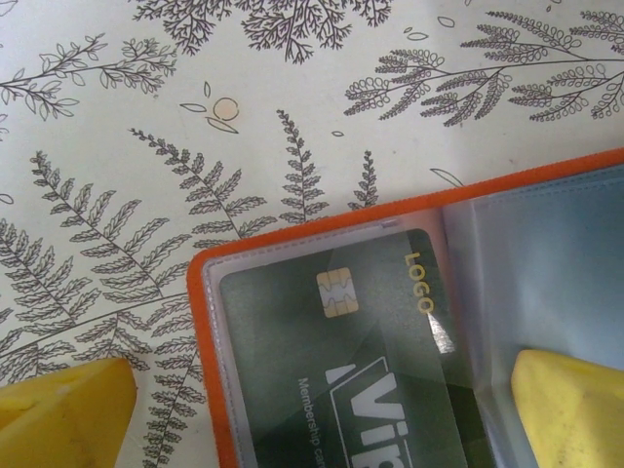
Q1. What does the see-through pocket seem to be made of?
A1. It seems to be made of clear, flexible plastic.

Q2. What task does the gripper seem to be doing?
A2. Handling a card holder

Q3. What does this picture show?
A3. Two yellow gripper fingers are positioned near an open orange-edged card holder with a dark green membership card in a clear pocket, lying on a white surface printed with leaves and ferns.

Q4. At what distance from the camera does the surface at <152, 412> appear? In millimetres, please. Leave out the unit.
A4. 101

